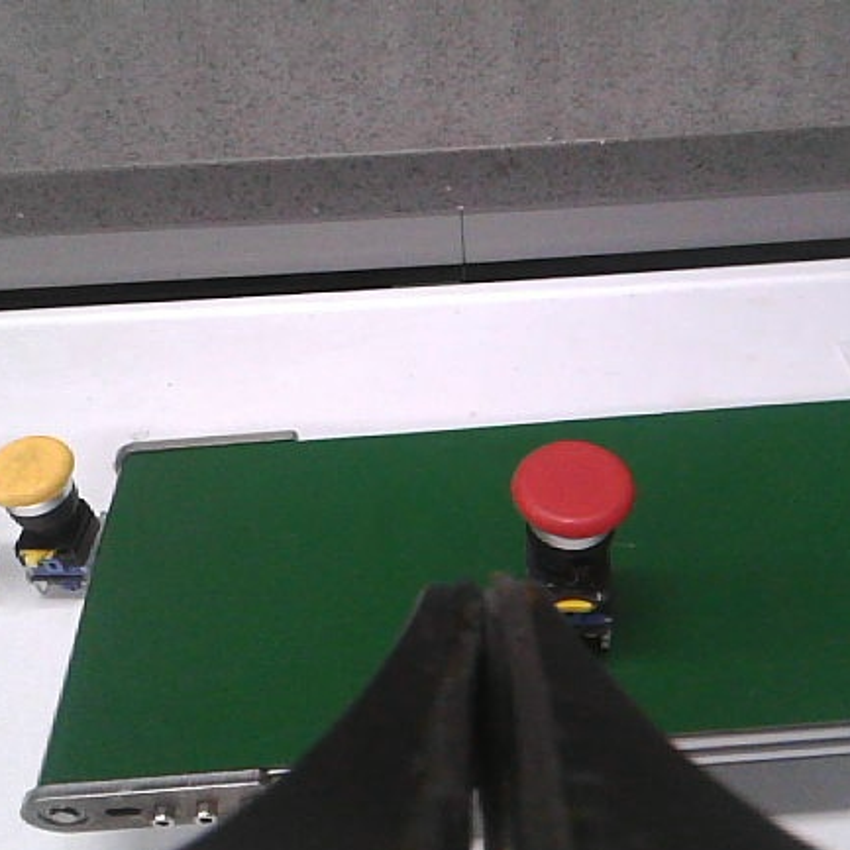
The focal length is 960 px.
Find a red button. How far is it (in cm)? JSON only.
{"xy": [572, 489], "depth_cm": 30.3}
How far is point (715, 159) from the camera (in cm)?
54.5
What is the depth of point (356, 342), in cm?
56.9
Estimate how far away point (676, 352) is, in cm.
55.1
